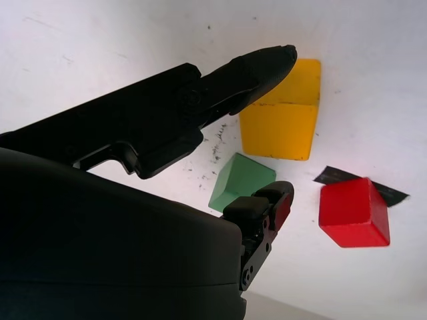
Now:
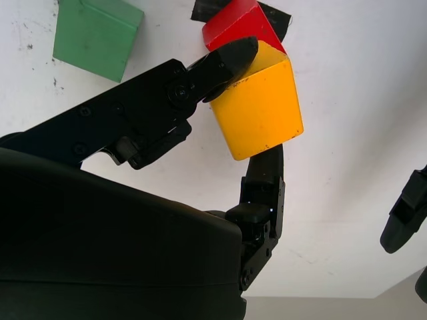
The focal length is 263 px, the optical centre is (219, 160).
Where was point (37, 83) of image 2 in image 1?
[189, 183]
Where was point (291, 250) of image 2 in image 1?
[360, 304]
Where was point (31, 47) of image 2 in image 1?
[191, 170]
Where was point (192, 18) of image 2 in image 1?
[314, 180]
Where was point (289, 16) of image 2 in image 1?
[407, 195]
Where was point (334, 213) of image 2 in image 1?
[415, 301]
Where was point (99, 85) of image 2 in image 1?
hidden
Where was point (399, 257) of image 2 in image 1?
out of view
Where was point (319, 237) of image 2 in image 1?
[393, 307]
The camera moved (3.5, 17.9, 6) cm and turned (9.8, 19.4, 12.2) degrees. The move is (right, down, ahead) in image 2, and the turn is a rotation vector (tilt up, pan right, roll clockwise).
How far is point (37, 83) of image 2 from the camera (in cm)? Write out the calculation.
Match in image 1: (189, 183)
Lens distortion: small
With the camera's turn undone = (189, 183) rotated by (-9.8, -19.4, -12.2) degrees = (101, 252)
Disparity in y = 252 − 83 = 169 px
Pixels from centre = 252 − 160 = 92 px
Depth = (focal length × move down − pixels from centre × move ahead) ÷ disparity = (263 × 17.9 − 92 × 6) ÷ 169 = (4707.7 − 552) ÷ 169 = 4155.7 ÷ 169 = 24.6 cm
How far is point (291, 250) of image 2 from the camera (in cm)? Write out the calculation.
Match in image 1: (360, 304)
Lens distortion: small
With the camera's turn undone = (360, 304) rotated by (-9.8, -19.4, -12.2) degrees = (298, 320)
Disparity in y = 320 − 250 = 70 px
Pixels from centre = 320 − 160 = 160 px
Depth = (focal length × move down − pixels from centre × move ahead) ÷ disparity = (263 × 17.9 − 160 × 6) ÷ 70 = (4707.7 − 960) ÷ 70 = 3747.7 ÷ 70 = 53.5 cm
